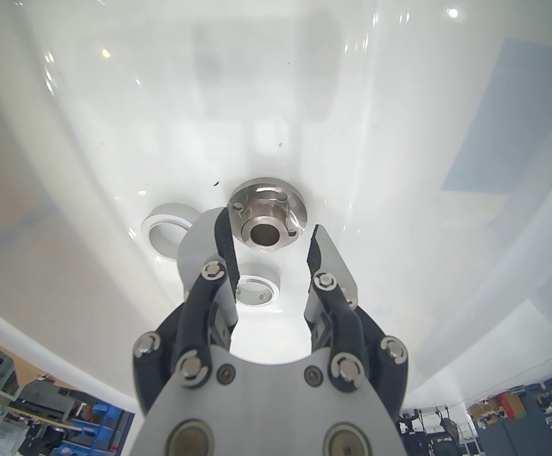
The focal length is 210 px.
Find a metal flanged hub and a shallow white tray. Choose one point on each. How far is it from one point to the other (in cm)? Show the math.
Metal flanged hub: at (268, 222), depth ≈ 12.4 cm
Shallow white tray: at (108, 108), depth ≈ 11.1 cm
Difference across the image ≈ 11.1 cm
Depth difference = 12.4 − 11.1 = 1.3 cm
Distance = √(difference across the image² + depth difference²) = √(11.1² + 1.3²) = 11.2 cm
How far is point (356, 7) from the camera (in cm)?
8.1
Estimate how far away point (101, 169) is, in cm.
13.4
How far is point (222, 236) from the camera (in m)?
0.105
